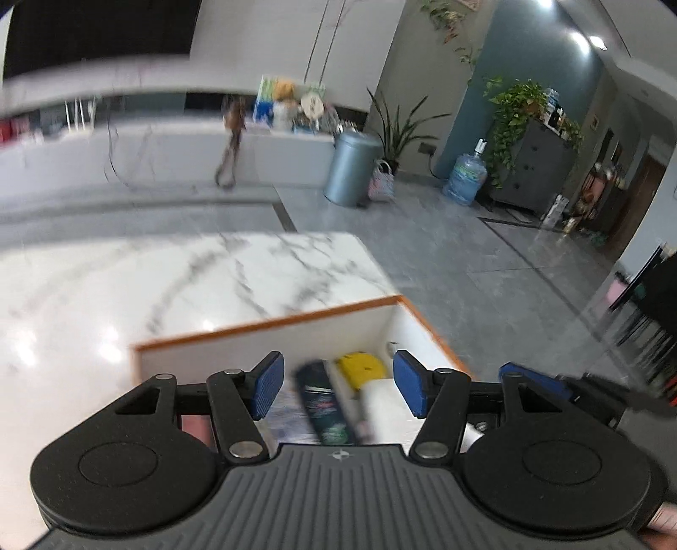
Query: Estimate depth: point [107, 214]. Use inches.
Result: Its depth is about 44.6 inches.
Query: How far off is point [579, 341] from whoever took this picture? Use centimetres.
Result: 136.1 centimetres, roughly.
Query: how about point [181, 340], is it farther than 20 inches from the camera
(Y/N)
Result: N
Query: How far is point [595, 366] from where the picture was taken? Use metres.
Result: 1.238 metres or so.
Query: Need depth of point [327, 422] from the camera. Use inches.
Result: Its depth is about 11.9 inches.
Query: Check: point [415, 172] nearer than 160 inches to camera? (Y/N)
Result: Y
